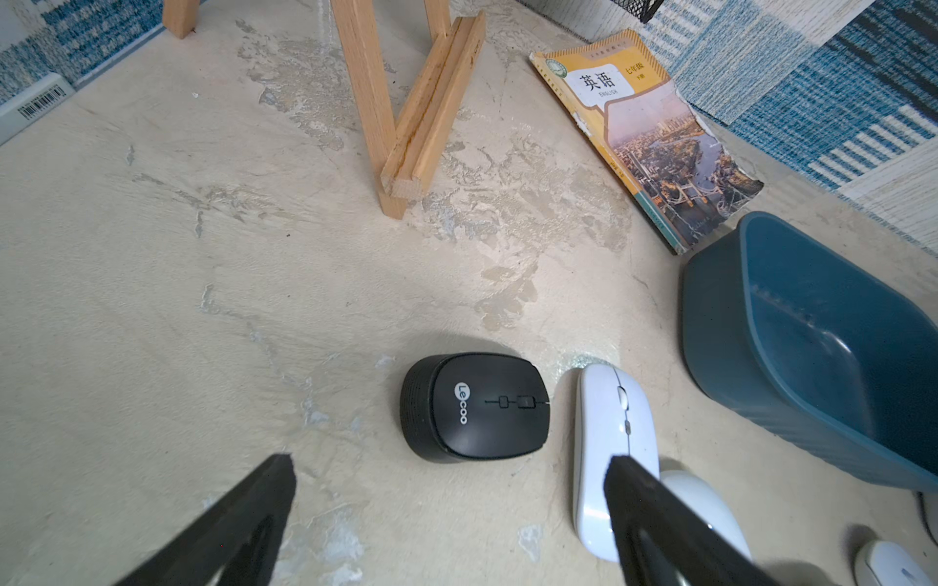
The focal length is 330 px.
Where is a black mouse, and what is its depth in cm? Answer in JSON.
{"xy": [474, 397], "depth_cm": 18.3}
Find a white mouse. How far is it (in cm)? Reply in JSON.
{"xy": [613, 424], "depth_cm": 21.0}
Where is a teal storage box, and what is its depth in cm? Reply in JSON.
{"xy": [809, 348], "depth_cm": 32.7}
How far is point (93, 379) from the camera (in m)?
0.160
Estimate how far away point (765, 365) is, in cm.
21.2
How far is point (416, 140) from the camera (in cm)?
21.3
